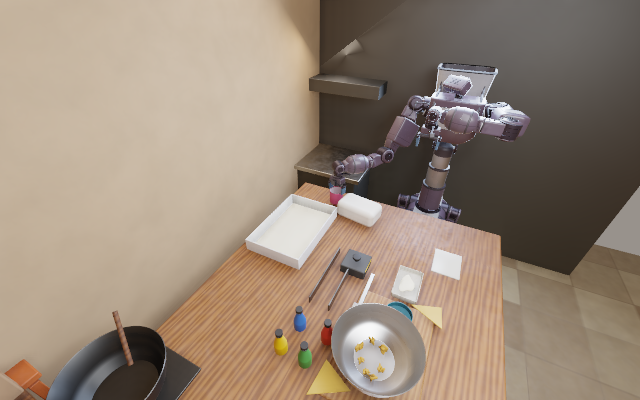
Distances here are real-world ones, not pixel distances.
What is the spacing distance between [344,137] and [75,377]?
7.790 feet

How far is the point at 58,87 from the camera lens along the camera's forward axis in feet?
2.992

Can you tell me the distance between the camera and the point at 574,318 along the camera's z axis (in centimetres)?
212.3

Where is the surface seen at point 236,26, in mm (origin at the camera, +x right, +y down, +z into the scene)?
(-442, -919, 1503)

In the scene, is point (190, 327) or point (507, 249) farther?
point (507, 249)

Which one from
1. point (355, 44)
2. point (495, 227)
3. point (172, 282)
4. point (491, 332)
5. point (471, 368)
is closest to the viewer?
point (471, 368)

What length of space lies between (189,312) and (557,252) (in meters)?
2.814

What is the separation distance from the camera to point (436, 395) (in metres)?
1.024

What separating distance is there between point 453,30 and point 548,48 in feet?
1.889

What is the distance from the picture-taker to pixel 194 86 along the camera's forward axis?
136.8cm

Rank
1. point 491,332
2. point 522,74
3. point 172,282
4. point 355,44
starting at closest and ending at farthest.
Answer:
point 491,332 < point 172,282 < point 522,74 < point 355,44

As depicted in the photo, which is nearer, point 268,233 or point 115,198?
point 115,198

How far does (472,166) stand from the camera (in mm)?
2329

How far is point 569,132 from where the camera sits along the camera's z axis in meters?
1.928

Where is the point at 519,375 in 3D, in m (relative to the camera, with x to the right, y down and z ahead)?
(1.265, 1.113, 1.801)

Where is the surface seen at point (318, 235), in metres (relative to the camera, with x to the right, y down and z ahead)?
(-0.009, 0.203, 1.624)

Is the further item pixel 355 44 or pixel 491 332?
pixel 355 44

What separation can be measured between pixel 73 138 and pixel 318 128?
200.9 cm

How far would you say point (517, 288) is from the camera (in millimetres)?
2339

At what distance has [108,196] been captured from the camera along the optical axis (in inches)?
44.94

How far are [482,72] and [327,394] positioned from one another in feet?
6.119

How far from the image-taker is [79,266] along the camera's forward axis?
1.112m

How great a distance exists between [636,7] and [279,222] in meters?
2.286
